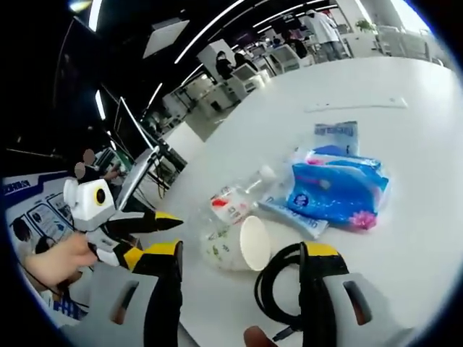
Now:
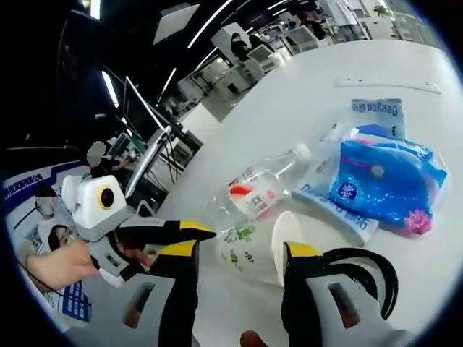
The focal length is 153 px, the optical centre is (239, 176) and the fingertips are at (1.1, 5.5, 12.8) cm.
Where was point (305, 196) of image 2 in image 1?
[268, 205]
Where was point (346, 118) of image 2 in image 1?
[309, 141]
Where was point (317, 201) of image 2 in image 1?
[277, 209]
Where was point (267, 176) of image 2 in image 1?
[239, 191]
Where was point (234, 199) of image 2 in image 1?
[215, 210]
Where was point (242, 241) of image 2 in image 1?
[221, 238]
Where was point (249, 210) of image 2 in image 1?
[226, 218]
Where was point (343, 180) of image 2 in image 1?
[298, 192]
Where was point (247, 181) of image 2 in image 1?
[224, 196]
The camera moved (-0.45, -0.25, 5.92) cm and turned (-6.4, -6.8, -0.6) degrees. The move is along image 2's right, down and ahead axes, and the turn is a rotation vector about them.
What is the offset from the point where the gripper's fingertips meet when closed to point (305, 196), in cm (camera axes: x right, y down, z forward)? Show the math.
Same point in image 1: (268, 205)
Lens distortion: too large to triangulate
Depth ≈ 15.1 cm
Right of the camera ≈ 7.1 cm
Down from the camera ≈ 2.1 cm
Offset = (right, down, depth) - fingertips = (7.1, 2.1, 15.1) - (1.1, 5.5, 12.8) = (6.0, -3.4, 2.3) cm
Would closing now pinch that exact spot? no
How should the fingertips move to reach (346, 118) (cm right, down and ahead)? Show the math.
Same point in image 1: (309, 141)
Lens distortion: too large to triangulate
Depth ≈ 18.9 cm
Right of the camera ≈ 17.5 cm
Down from the camera ≈ -9.4 cm
Offset = (right, down, depth) - fingertips = (17.5, -9.4, 18.9) - (1.1, 5.5, 12.8) = (16.4, -14.9, 6.1) cm
Would closing now pinch that exact spot? no
